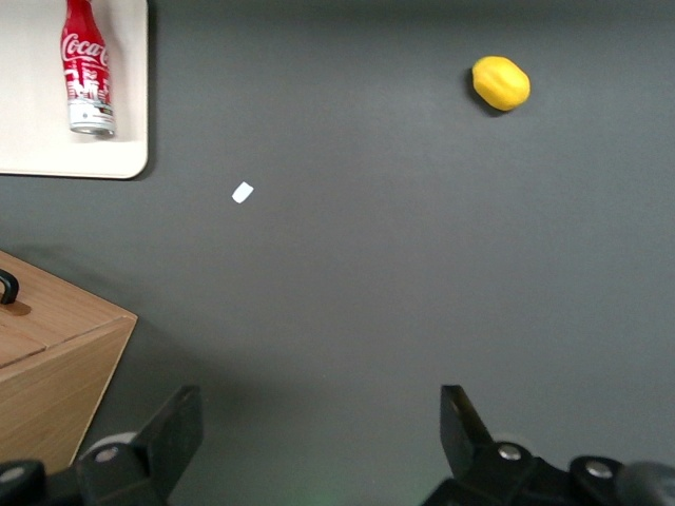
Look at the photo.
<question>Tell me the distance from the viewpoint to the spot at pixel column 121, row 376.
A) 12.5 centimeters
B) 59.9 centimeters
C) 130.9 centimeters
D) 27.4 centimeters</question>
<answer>B</answer>
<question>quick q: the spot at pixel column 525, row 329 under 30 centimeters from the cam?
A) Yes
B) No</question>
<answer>B</answer>
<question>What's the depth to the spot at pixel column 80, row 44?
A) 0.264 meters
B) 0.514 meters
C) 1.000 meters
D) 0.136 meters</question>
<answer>B</answer>
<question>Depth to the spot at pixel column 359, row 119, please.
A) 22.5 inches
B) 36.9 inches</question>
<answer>A</answer>
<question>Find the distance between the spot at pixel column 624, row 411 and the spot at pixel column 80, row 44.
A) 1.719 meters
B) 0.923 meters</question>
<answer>B</answer>
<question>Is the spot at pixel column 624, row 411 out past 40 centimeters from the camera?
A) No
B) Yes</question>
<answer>B</answer>
